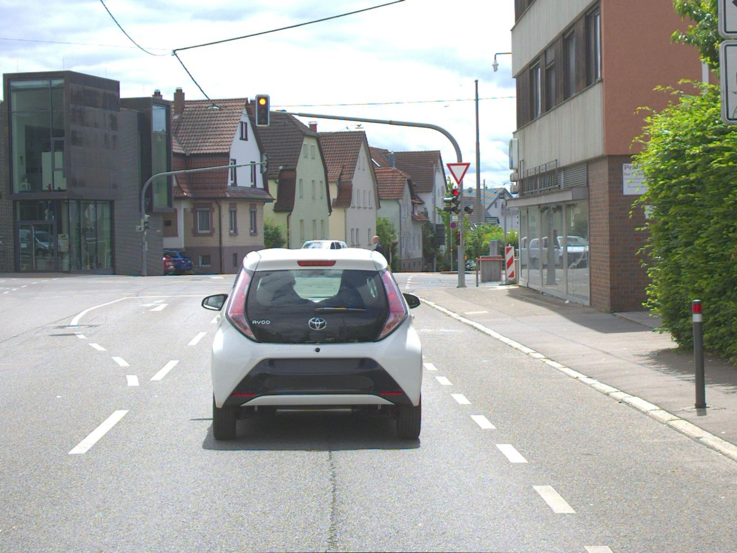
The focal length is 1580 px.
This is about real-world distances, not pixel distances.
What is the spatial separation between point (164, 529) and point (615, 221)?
23556mm

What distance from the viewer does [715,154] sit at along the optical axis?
56.0 ft

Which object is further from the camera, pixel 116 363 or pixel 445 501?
pixel 116 363

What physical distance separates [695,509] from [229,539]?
2744mm

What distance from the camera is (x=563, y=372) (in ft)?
61.4

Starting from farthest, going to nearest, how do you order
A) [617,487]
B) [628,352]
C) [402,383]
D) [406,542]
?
[628,352], [402,383], [617,487], [406,542]

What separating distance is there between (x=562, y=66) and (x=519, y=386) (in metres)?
23.5

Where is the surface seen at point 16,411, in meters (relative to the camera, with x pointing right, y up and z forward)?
(-3.20, -1.22, 14.39)

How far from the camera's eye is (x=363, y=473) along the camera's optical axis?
10425 millimetres

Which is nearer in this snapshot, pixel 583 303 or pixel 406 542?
pixel 406 542

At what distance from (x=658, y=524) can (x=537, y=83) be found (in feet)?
120

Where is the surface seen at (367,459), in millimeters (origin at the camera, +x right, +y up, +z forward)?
(-7, -1282, 11132)

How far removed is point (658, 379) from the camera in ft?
55.8

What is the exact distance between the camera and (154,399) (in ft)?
50.5

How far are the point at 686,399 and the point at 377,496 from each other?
19.3 ft

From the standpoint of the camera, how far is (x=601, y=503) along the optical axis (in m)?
9.26

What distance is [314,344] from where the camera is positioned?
11372mm

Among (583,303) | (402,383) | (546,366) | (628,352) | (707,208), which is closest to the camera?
(402,383)

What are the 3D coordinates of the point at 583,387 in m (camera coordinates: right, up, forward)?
(2.28, -1.17, 16.71)

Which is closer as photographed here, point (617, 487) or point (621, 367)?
point (617, 487)

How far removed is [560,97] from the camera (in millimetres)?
39387

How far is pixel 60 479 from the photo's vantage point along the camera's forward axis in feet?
33.5

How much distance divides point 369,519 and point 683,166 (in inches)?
421
